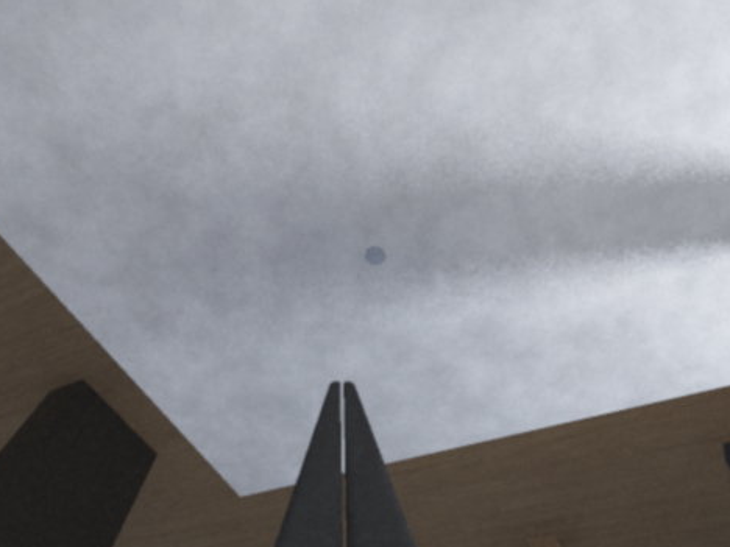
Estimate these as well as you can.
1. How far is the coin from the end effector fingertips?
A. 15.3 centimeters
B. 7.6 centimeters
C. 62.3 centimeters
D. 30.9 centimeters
D
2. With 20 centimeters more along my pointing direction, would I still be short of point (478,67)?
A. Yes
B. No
A
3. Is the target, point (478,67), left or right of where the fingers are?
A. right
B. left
A
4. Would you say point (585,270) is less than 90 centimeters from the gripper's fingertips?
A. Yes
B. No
A
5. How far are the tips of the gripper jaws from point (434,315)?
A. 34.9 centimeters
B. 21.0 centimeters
A
